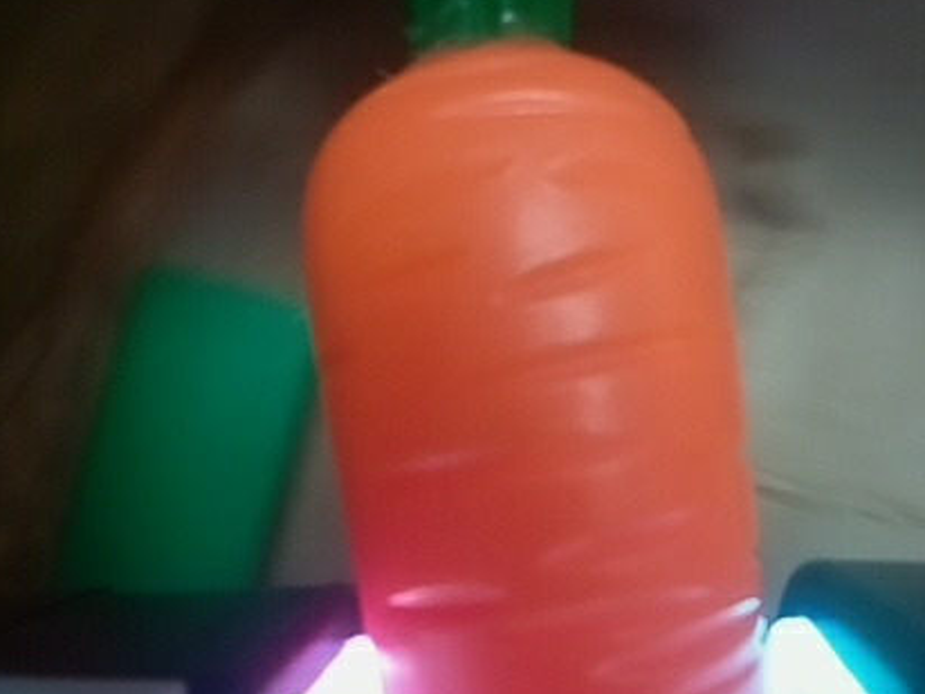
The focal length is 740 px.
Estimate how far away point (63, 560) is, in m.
0.123
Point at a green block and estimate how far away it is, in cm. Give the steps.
Position in the image: (191, 454)
Edge pixels: (96, 422), (292, 474)
Apparent span = sqrt((292 - 96)^2 + (474 - 422)^2) = 203 px
Physical span ≈ 3.5 cm
Depth = focal length * physical span / apparent span = 740 * 3.5 / 203 = 12.8 cm
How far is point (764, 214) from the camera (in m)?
0.130
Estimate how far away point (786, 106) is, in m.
0.129
